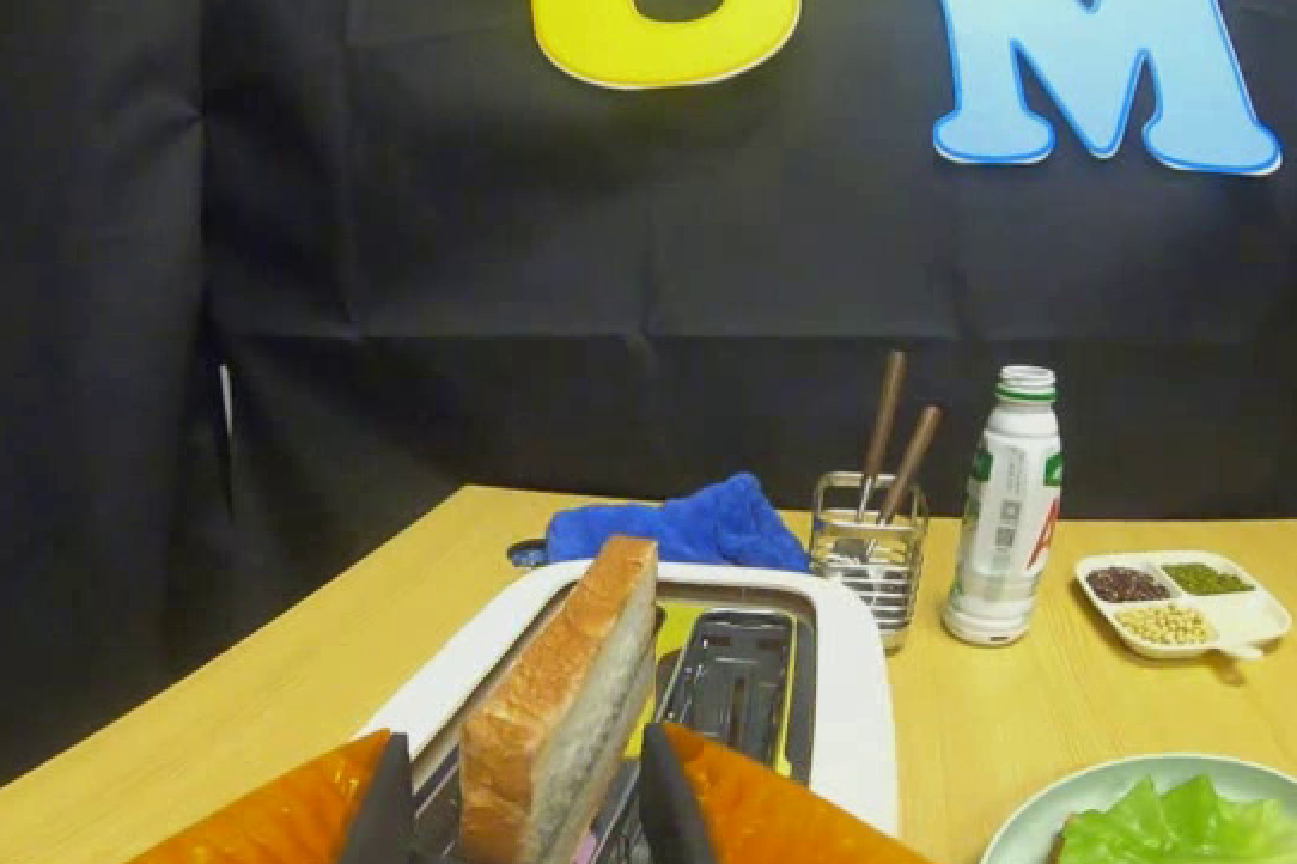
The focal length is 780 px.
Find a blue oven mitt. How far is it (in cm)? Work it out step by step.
Position in the image: (719, 525)
Edges: (559, 513), (784, 522)
Span in pixels = √((784 - 559)² + (522 - 513)²) = 225 px
Actual span ≈ 16.1 cm
Distance = focal length × actual span / span in pixels = 780 × 16.1 / 225 = 55.8 cm
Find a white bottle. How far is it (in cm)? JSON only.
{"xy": [1018, 465], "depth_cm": 41.9}
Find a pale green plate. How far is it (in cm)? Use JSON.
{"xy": [1092, 788], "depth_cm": 26.3}
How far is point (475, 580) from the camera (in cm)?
61.7
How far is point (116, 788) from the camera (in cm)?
35.7
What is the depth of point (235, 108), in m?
0.913
